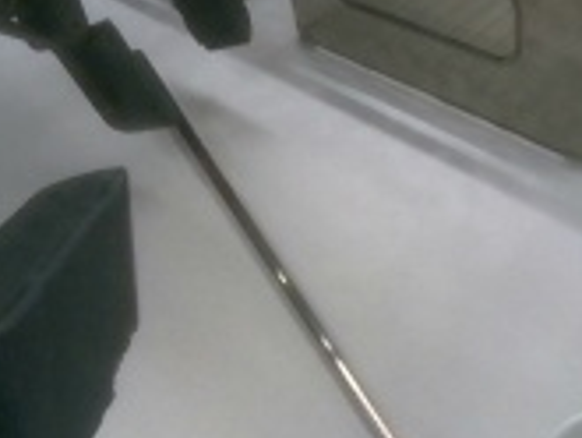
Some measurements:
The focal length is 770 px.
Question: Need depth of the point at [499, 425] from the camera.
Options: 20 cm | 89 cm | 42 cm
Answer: 20 cm

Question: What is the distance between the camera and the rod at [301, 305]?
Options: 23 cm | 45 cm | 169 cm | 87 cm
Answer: 23 cm

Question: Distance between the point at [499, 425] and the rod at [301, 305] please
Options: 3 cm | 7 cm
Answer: 7 cm

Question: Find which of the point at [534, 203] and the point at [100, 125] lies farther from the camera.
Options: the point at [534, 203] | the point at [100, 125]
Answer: the point at [100, 125]

